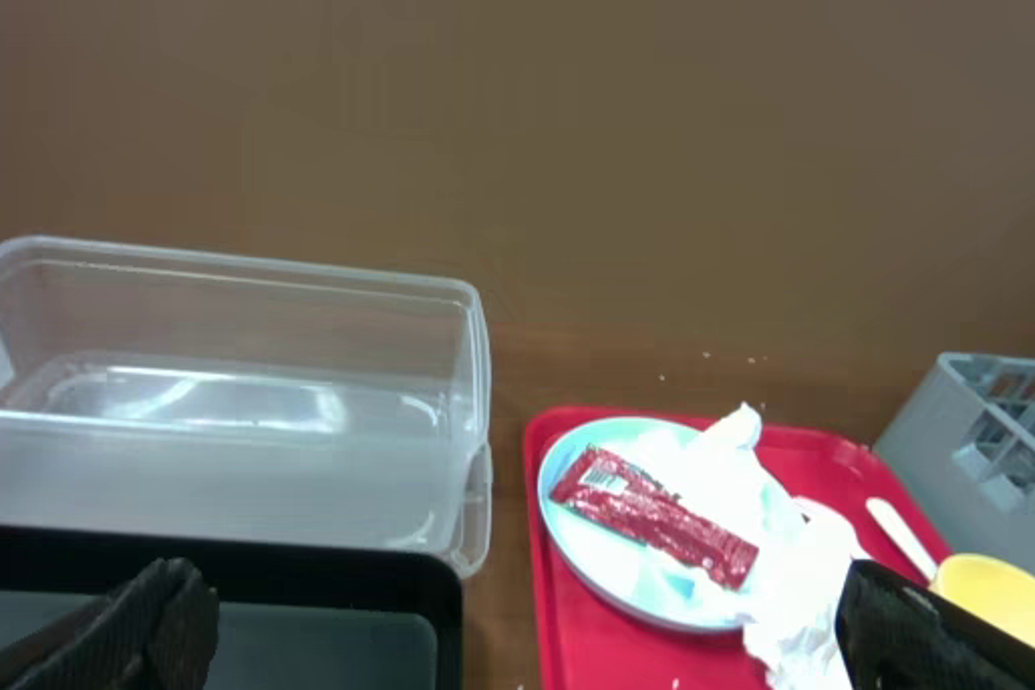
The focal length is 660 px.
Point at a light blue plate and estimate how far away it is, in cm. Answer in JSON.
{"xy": [603, 556], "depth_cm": 41.4}
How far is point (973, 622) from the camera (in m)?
0.071
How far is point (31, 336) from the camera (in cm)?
44.2
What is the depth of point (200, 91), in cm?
50.0
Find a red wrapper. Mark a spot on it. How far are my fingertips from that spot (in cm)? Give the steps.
Where the fingertips would meet: at (520, 595), depth ≈ 9.5 cm
Red wrapper: at (609, 491), depth ≈ 43.6 cm
Ahead = object depth - fingertip depth = 43.6 - 9.5 = 34.1 cm
Right of the fingertips ≈ 5.6 cm
Down from the fingertips ≈ 5.1 cm
Total distance = √(ahead² + right² + down²) = √(34.1² + 5.6² + 5.1²) = 34.9 cm
